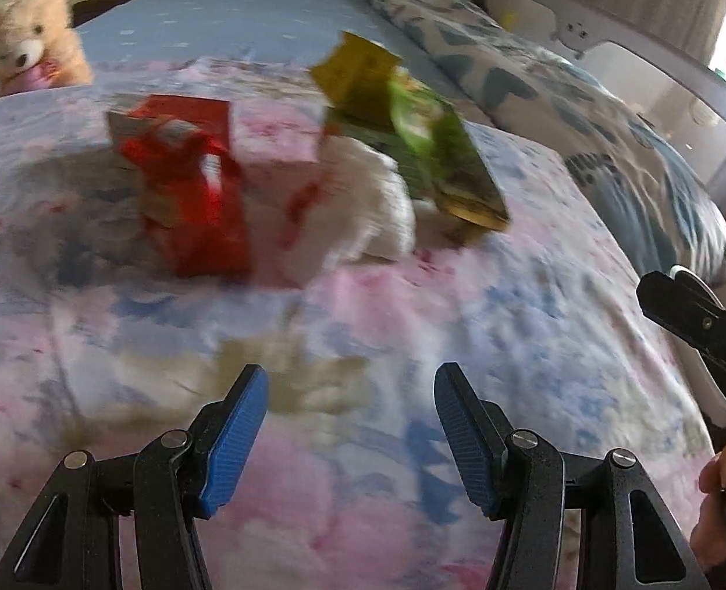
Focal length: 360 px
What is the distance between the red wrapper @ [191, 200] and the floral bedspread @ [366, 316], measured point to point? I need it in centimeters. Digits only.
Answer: 9.8
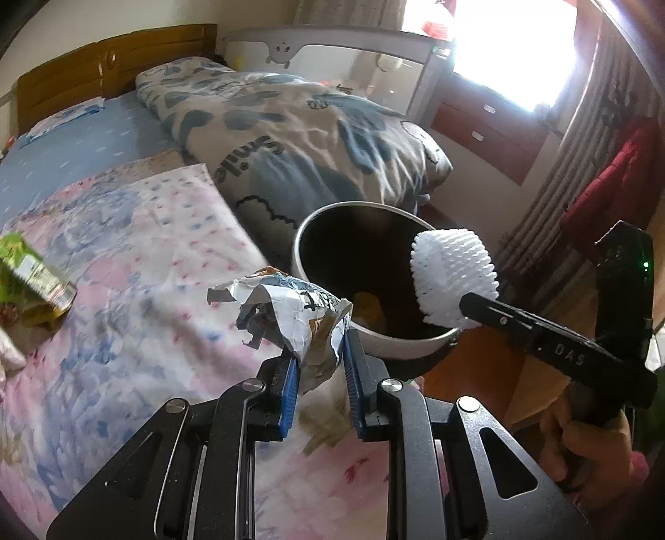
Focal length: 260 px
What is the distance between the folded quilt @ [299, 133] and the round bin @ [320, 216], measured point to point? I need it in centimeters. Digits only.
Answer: 26.9
